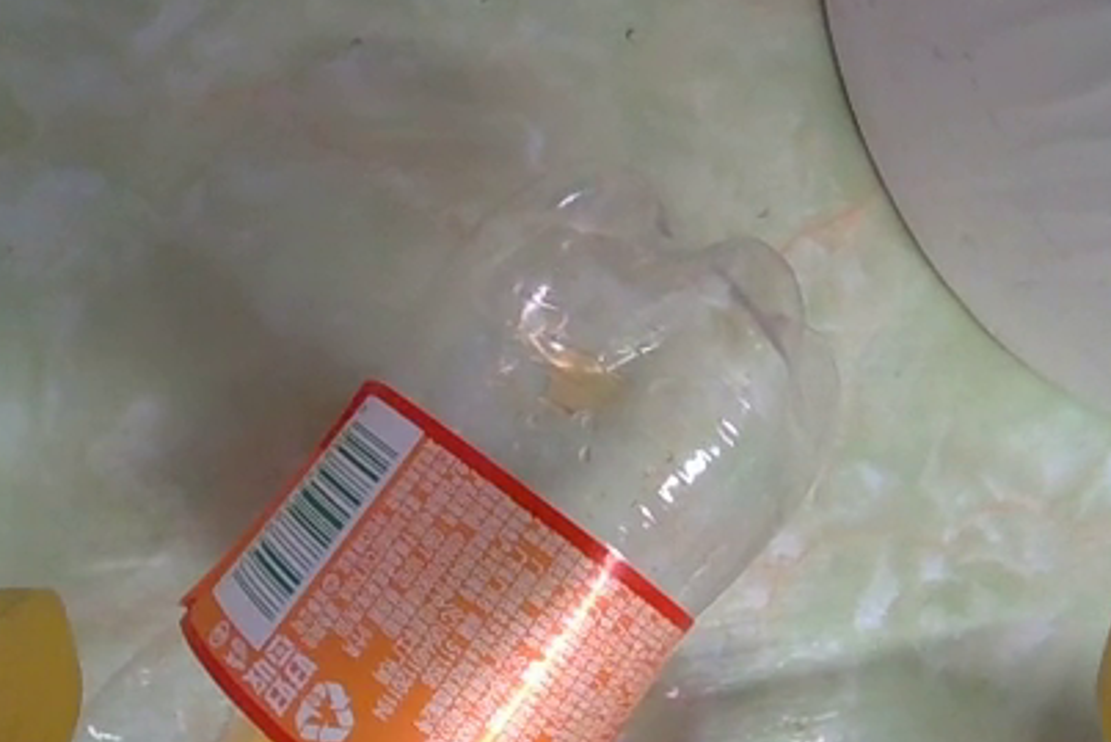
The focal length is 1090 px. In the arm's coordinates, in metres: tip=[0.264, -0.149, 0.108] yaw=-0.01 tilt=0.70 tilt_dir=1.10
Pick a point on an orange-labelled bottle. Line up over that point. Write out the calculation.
Orange-labelled bottle: at (450, 644)
Where the gripper would land: (473, 516)
Gap right in the image ≈ -0.003 m
Gap up in the image ≈ -0.015 m
Image right, in the arm's axes = (cos(yaw), sin(yaw)) = (cos(-0.01), sin(-0.01)) = (1.000, -0.010)
Image up, in the arm's axes = (-sin(yaw), cos(yaw)) = (0.010, 1.000)
Move = gap right × image right + gap up × image up = -0.003 × (1.000, -0.010) + (-0.015) × (0.010, 1.000) = (-0.003, -0.015) m
Goal = tip + move = (0.264, -0.149) + (-0.003, -0.015) = (0.261, -0.164) m
Distance to move = √((-0.003)² + (-0.015)²) = 0.015 m
Lined up to begin with (within 0.02 m)? 0.015 < 0.02, so yes
